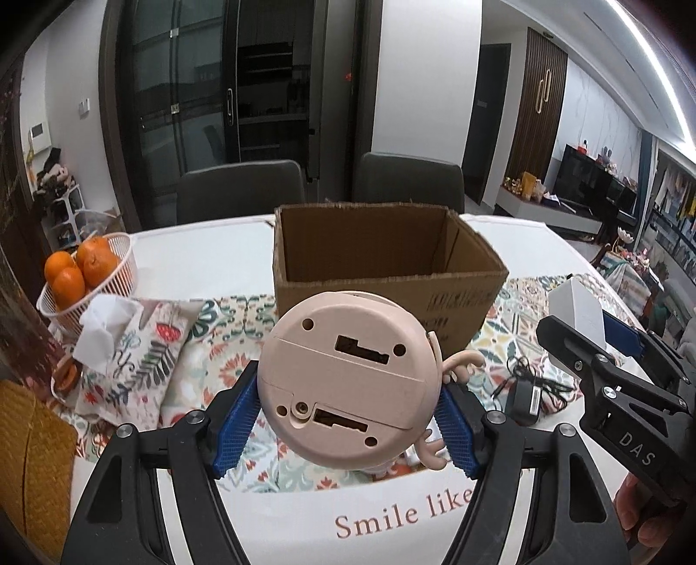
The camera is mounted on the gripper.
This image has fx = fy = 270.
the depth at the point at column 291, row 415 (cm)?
Looks like 8.4 cm.
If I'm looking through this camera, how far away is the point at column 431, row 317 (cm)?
About 25.7 cm from the camera.
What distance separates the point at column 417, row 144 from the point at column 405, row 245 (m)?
approx 1.245 m
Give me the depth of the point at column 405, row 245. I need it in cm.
36.6 cm from the camera.
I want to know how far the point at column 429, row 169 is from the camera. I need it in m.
Around 0.778 m.
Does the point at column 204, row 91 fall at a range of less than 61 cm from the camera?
no
